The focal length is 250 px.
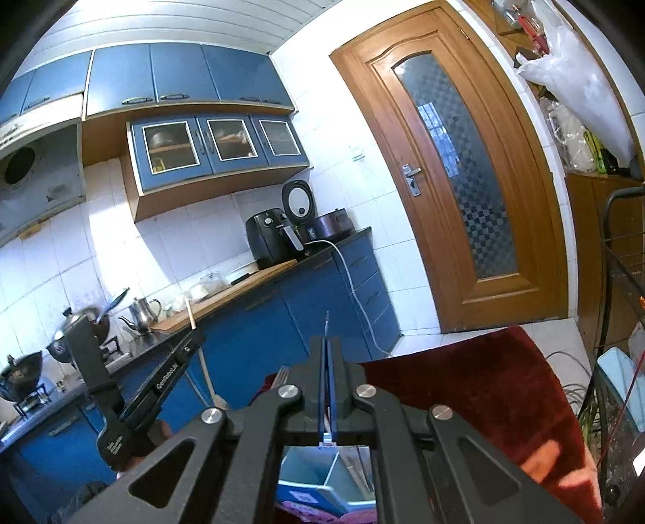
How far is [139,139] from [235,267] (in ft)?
2.928

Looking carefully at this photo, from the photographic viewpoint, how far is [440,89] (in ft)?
2.883

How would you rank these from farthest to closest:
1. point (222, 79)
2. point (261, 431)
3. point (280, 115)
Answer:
point (280, 115) → point (222, 79) → point (261, 431)

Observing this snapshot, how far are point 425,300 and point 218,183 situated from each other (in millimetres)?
1379

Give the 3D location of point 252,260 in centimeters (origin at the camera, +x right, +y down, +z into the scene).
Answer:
(-42.9, -12.0, 146.0)

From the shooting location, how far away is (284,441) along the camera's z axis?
0.219ft

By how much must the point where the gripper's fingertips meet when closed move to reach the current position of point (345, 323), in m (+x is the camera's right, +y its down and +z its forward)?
(0.111, 0.181, 1.091)

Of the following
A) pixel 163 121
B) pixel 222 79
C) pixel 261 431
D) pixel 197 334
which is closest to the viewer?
pixel 261 431

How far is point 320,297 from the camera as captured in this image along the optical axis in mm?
1118

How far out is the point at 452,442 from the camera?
5.1 cm

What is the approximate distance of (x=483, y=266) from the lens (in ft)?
3.762

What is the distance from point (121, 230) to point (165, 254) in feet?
0.947

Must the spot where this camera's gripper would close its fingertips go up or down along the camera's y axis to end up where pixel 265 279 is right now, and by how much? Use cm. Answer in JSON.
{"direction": "up", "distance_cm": 3.7}

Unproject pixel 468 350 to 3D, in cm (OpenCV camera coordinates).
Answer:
(26.1, 12.7, 37.7)

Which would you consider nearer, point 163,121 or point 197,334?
point 197,334

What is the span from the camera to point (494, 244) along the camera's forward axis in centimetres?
106.5

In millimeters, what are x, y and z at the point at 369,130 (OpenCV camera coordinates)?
(266, -861, 1220)

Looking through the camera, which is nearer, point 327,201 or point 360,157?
point 360,157

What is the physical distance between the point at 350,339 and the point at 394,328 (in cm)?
48.8

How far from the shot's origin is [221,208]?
134.5cm

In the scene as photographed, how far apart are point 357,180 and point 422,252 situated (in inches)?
22.80

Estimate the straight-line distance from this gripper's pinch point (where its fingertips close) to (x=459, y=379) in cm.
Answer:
31.8

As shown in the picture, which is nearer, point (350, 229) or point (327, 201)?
point (350, 229)

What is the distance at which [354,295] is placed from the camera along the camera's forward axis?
1.311 metres

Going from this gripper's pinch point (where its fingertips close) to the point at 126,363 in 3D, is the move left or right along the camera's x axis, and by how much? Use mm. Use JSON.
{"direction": "left", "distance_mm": 539}

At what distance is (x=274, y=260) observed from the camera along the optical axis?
1.199m

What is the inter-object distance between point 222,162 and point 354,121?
2.618 ft
